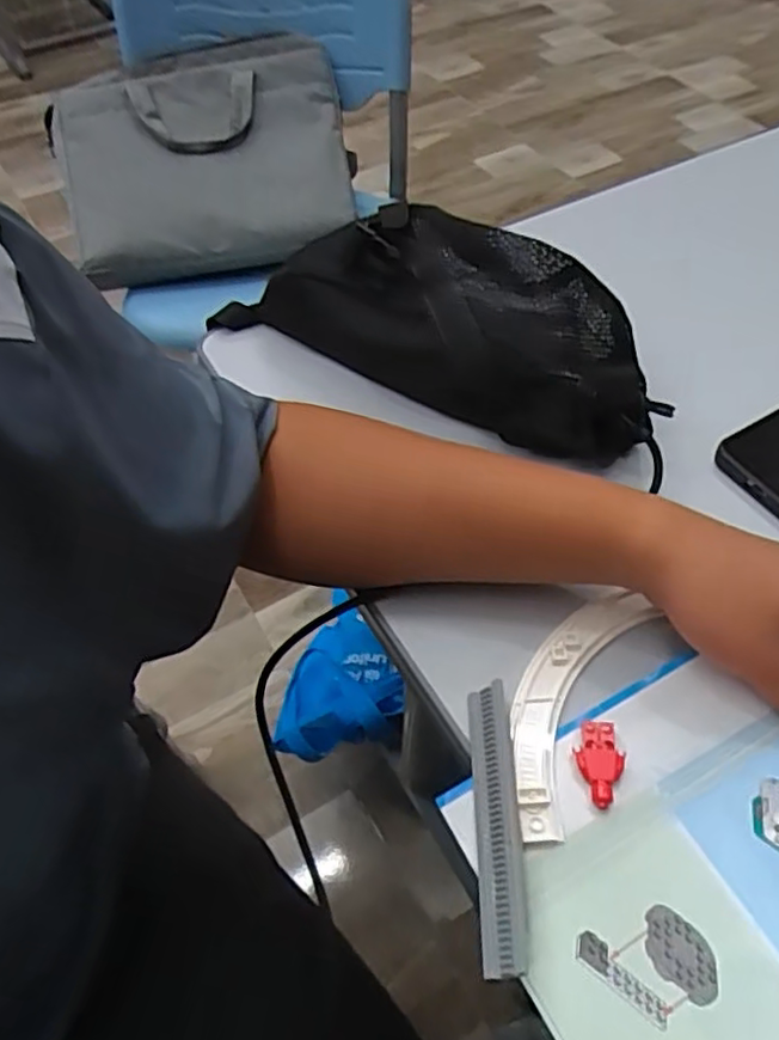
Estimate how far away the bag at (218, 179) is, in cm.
100.7
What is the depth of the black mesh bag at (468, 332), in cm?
50.4
